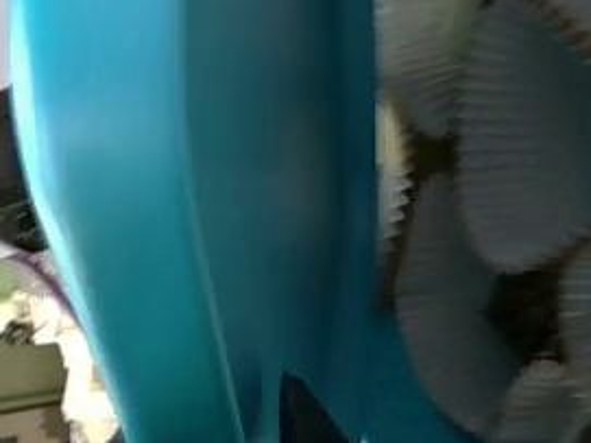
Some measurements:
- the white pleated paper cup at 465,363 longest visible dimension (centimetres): 7.0
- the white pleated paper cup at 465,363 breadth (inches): 1.1
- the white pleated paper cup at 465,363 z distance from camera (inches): 9.6
